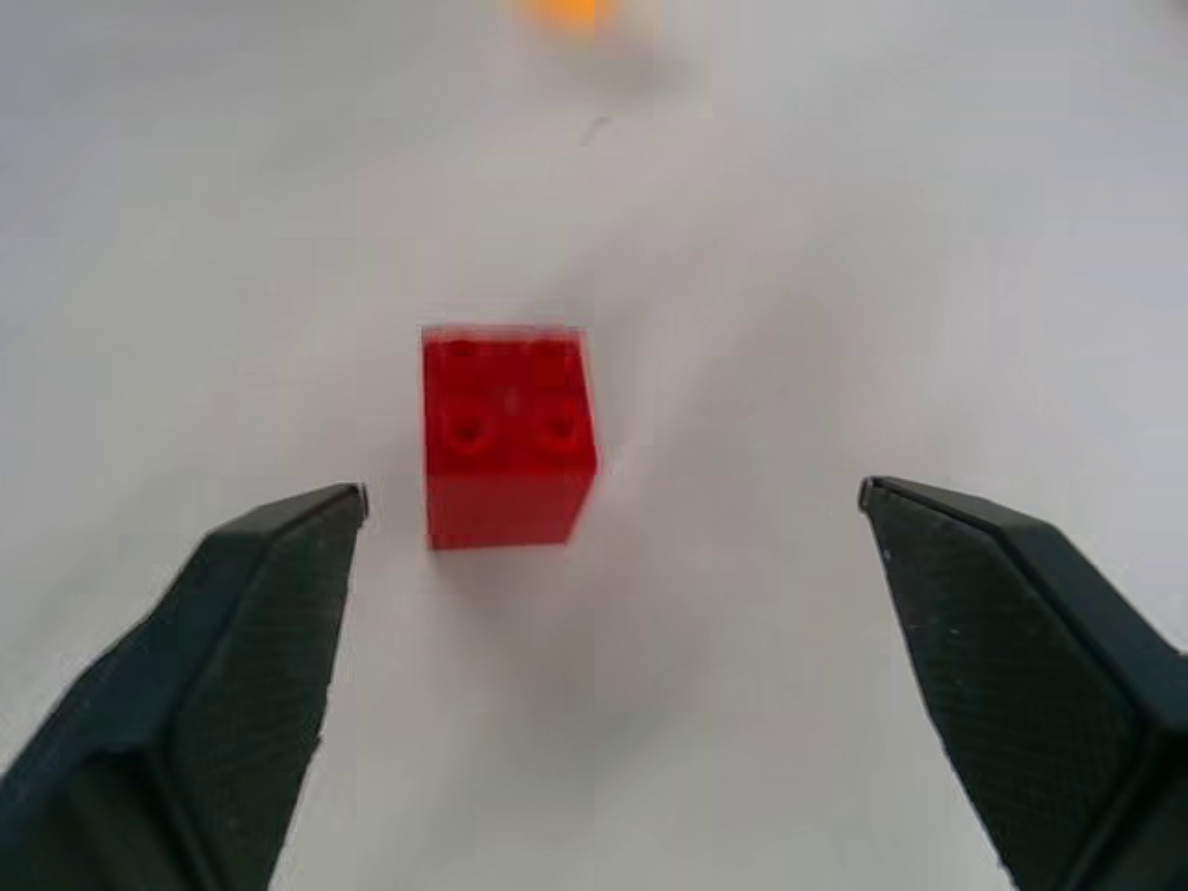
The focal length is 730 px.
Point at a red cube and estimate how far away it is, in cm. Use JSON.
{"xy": [505, 437], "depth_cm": 13.7}
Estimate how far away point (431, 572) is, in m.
0.164
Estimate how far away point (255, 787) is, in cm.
6.7
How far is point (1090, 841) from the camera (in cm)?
6.2
